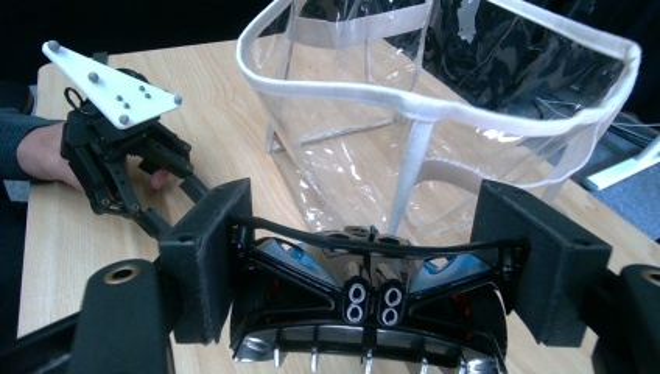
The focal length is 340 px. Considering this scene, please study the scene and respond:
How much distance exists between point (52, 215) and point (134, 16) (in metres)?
0.880

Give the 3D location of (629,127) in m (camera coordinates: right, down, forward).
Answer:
(1.535, -0.305, 1.718)

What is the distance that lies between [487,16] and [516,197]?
1.064 feet

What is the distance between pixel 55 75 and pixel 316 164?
42.7cm

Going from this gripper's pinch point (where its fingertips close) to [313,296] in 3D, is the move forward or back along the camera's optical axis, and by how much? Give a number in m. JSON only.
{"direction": "back", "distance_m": 0.031}

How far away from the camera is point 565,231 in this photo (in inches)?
2.87

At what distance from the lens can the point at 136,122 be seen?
260 millimetres

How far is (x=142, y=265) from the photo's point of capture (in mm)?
66

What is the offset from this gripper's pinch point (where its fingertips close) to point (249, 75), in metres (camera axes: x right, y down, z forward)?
(-0.053, -0.068, 0.076)

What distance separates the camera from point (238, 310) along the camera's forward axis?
0.084 m

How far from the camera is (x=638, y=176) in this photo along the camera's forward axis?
148.7 cm

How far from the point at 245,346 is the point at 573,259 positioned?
0.073 meters

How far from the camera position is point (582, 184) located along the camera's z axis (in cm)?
141.7

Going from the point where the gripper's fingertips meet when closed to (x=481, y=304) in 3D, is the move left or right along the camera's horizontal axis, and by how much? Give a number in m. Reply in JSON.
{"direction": "right", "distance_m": 0.028}

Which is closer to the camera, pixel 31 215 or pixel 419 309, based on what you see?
pixel 419 309

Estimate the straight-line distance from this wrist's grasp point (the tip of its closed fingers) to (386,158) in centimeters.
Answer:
34.0

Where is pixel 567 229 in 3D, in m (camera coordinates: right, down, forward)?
(0.052, 0.009, 0.074)

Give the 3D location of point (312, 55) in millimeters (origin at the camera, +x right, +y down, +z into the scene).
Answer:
(-17, -129, 331)

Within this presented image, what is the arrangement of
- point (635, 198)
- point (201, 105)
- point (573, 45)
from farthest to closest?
1. point (635, 198)
2. point (201, 105)
3. point (573, 45)

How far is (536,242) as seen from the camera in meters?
0.077

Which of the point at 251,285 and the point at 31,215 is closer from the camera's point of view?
the point at 251,285

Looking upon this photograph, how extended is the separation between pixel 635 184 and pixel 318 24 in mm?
1762

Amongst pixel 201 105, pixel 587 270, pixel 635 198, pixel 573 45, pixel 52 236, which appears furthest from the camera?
pixel 635 198

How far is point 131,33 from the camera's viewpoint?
1.003 m

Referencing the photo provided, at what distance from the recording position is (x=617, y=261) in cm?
36.3

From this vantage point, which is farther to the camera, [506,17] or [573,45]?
[506,17]

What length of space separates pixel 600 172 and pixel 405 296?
177.4cm
